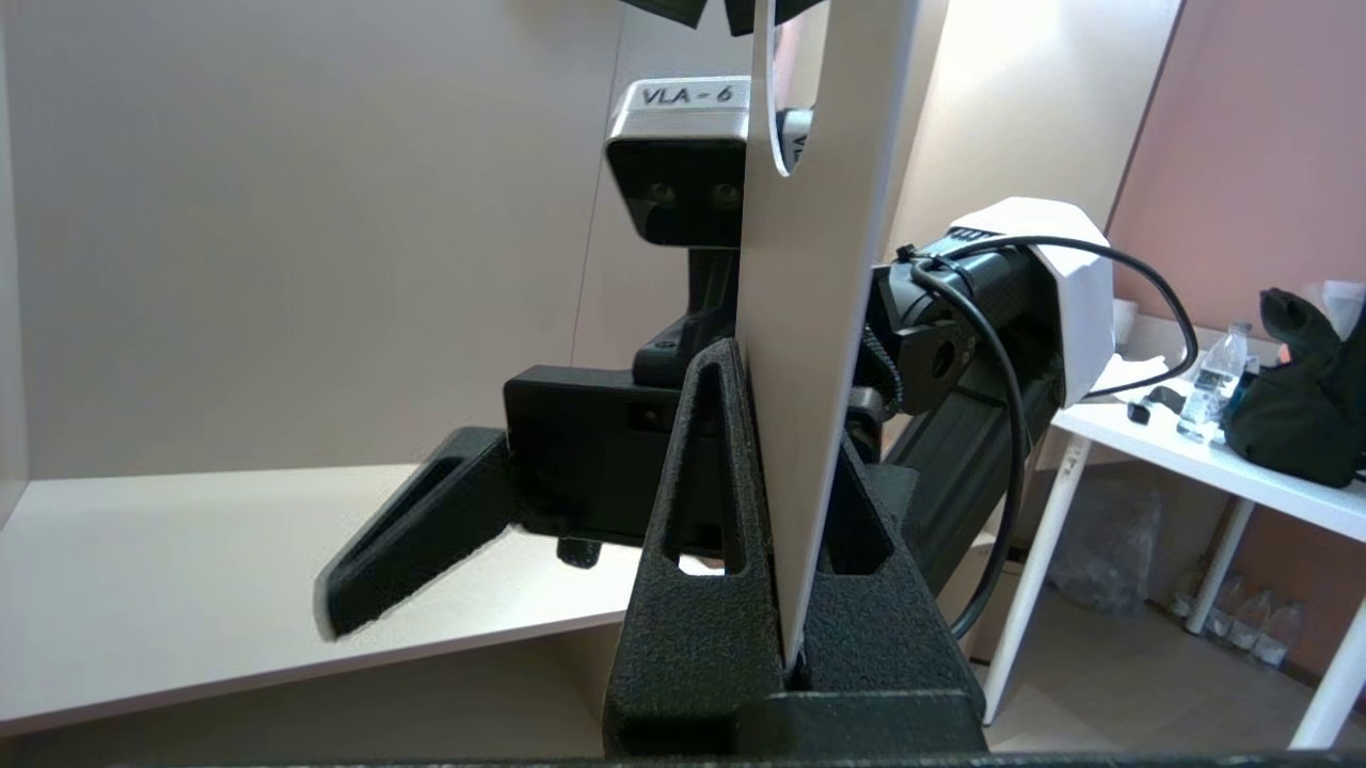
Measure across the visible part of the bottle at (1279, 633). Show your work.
Real size ~ 16.8 cm
Edge pixels: (1262, 663), (1298, 603)
Size in pixels = sqrt((1298 - 1262)**2 + (663 - 603)**2) = 70 px
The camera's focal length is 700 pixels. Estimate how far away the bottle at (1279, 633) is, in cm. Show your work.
Depth = focal length * real size / size in pixels = 700 * 16.8 / 70 = 168.0 cm
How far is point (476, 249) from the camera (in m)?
1.022
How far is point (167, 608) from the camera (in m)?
0.711
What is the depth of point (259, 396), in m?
0.945
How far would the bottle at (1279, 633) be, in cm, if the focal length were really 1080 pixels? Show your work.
Depth = focal length * real size / size in pixels = 1080 * 16.8 / 70 = 259.2 cm
